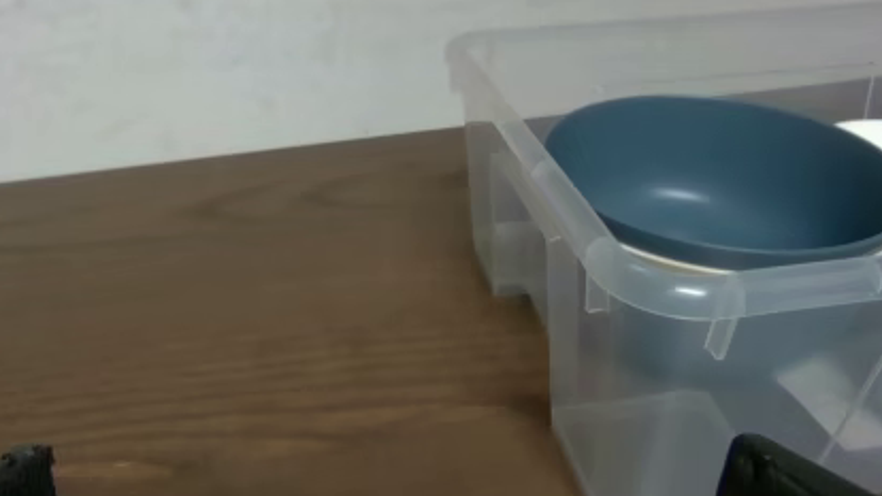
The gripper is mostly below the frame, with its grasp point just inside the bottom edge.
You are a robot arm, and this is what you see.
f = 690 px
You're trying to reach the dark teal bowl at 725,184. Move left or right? right
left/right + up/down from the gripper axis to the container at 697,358 right: 9.6 cm; down: 5.1 cm
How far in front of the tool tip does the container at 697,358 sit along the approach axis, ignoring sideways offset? 9.5 cm
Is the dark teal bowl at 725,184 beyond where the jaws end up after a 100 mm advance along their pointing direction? yes
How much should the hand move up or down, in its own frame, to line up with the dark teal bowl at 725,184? down: 7.9 cm
